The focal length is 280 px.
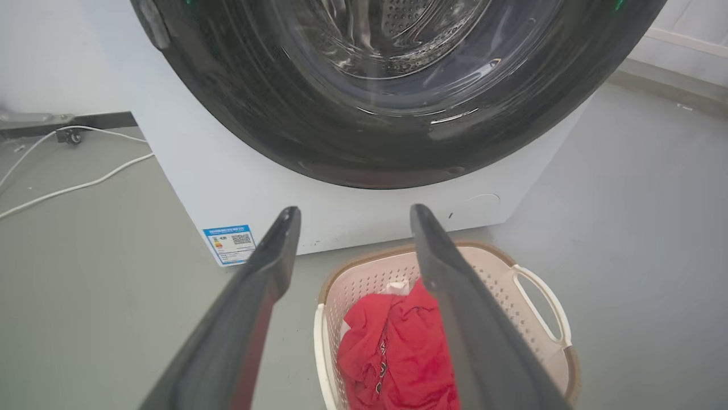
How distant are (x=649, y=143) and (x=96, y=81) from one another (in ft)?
6.14

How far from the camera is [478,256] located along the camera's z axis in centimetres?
45.5

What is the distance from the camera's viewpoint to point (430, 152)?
384 millimetres

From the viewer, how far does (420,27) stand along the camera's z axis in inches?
13.53

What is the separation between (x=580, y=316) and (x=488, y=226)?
249 millimetres

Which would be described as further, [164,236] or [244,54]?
[164,236]

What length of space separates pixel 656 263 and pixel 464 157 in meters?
0.63

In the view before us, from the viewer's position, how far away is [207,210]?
42.0 cm

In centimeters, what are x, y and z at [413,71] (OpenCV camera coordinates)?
(6.5, -16.3, 36.8)

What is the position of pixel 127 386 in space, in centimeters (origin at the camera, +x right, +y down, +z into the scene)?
(-37.1, 30.0, 41.2)

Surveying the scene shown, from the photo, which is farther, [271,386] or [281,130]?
[271,386]

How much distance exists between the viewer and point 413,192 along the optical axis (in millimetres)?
489

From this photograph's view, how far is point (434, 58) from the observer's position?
36.6 cm

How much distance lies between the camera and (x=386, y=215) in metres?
0.53

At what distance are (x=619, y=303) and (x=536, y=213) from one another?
254 millimetres

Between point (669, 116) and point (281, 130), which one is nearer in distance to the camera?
point (281, 130)

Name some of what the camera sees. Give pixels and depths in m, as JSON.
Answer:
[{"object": "basket", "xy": [364, 275], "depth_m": 0.442}]

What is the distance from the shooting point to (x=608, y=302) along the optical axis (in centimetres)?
55.0
